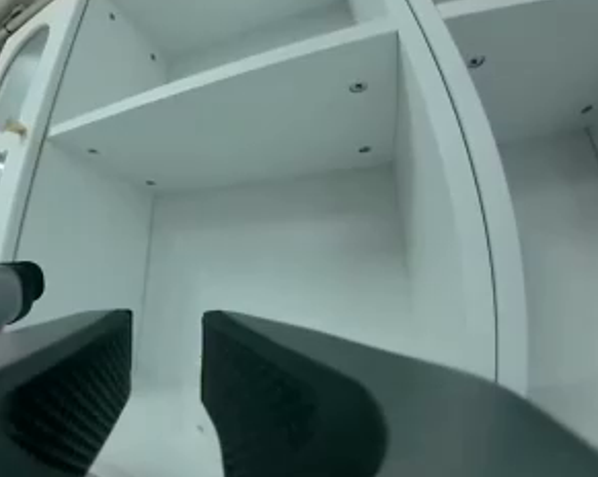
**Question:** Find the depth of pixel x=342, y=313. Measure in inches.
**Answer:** Approx. 16.5 inches

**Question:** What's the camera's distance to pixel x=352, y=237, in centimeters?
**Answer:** Approx. 43.2 centimeters

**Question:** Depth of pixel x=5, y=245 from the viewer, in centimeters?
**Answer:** Approx. 23.4 centimeters

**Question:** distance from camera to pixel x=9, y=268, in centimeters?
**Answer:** Approx. 9.4 centimeters

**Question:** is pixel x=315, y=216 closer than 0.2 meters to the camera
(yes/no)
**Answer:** No

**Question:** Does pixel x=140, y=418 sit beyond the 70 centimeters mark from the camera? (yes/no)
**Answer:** No

